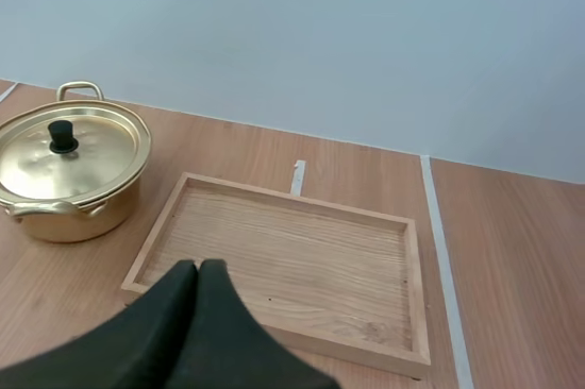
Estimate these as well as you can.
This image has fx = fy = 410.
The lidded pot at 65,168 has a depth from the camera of 38.6 cm.
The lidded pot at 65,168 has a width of 16.8 cm.
